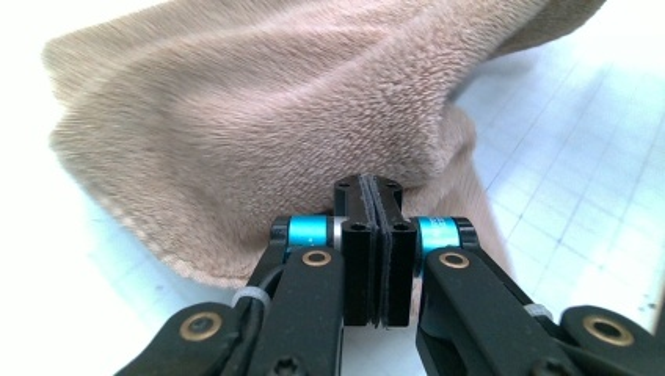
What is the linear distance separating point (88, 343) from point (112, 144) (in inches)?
3.68

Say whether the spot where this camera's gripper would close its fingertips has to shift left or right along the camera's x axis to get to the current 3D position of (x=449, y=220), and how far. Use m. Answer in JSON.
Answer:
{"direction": "right", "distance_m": 0.020}

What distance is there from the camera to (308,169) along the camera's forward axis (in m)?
0.143

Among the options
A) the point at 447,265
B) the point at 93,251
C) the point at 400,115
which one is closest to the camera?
the point at 447,265

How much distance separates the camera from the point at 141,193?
147 mm

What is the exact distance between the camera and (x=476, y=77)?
27.3 centimetres

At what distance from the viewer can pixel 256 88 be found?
16.8 centimetres

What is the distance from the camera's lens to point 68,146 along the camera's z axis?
5.45 inches

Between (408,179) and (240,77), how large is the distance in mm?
95

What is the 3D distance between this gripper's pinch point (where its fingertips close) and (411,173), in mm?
48

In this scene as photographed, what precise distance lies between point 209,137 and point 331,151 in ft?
0.175

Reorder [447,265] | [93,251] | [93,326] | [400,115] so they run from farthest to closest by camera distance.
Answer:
1. [93,251]
2. [93,326]
3. [400,115]
4. [447,265]

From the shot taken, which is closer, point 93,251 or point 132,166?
point 132,166

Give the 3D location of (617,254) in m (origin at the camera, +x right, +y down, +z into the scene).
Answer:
(0.161, 0.038, 0.191)

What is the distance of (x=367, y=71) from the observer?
14.7 cm

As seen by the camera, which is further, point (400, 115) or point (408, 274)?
point (400, 115)

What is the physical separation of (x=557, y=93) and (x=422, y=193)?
0.602 feet

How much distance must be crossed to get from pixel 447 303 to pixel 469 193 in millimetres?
149

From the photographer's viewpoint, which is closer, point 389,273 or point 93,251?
point 389,273

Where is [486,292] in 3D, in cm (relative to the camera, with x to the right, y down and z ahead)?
(2.9, 1.9, 6.3)

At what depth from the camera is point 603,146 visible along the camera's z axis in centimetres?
23.7

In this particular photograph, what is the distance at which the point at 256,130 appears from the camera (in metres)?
0.142

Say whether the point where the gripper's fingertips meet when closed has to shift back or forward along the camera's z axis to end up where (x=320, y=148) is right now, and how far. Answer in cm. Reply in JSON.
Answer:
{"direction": "forward", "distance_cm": 2.8}

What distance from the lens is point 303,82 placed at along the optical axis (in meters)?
0.170

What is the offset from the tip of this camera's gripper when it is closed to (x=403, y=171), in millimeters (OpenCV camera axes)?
(22, -15, 37)

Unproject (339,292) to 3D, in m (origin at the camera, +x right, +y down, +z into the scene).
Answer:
(0.001, 0.019, 0.063)
